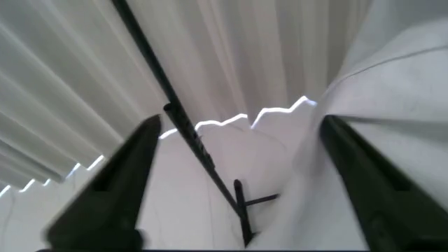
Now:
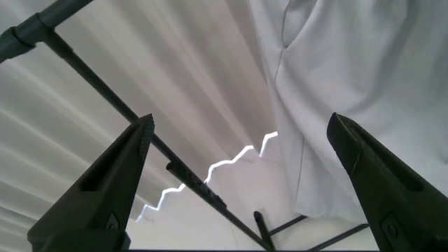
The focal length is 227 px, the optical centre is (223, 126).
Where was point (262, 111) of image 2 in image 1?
[266, 81]
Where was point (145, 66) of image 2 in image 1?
out of view
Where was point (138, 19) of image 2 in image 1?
out of view
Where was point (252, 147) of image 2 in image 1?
[246, 116]
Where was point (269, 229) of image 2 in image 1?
[246, 200]
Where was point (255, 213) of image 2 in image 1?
[236, 181]
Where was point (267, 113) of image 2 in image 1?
[271, 84]
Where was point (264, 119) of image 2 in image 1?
[267, 90]
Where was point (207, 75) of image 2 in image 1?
[221, 24]
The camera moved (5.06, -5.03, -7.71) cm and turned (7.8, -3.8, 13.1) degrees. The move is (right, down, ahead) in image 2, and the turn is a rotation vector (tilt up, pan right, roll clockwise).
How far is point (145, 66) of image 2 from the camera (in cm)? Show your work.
Same point in image 1: out of view, so can't triangulate
Depth by eye ~ 101.0 cm
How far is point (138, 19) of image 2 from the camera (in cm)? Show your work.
Same point in image 1: out of view, so can't triangulate
Depth by eye ~ 88.9 cm
